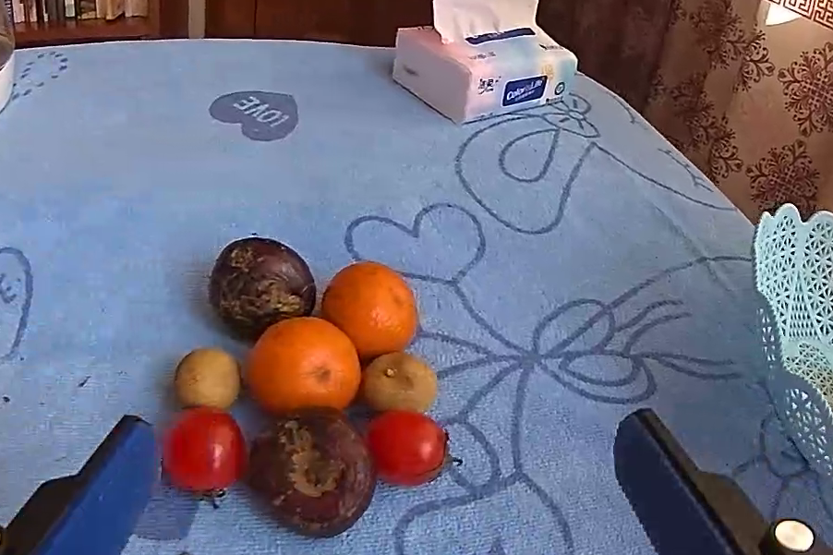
Is the width of the red tomato at (410, 447) too great for fingers that open to 4 centimeters? Answer in JSON. Answer: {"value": false}
The red tomato at (410, 447) needs to end up where the orange at (302, 360) is; how far left/right, up/down and forward/back should it go by the camera's axes? Give it in centimeters. Positive means right and down and forward. Answer in JSON. Answer: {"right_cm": -3.6, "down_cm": -2.7, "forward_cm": 1.2}
